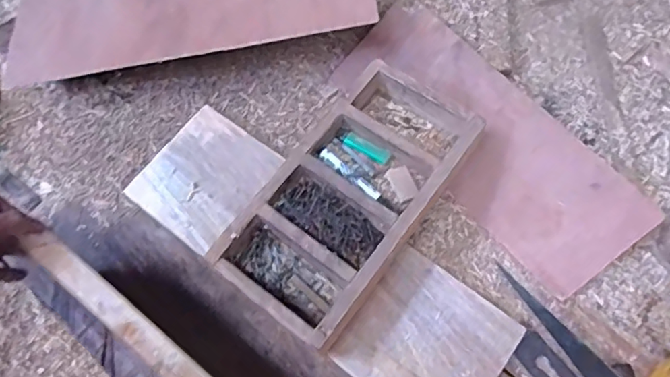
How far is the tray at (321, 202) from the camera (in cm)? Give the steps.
Edge pixels: (426, 89), (263, 308)
Real size ≈ 36.5 cm
Size in pixels = √((426 - 263)² + (308 - 89)²) = 273 px
Focal length ≈ 530 px
Distance = focal length · real size / size in pixels = 530 · 36.5 / 273 = 70.9 cm
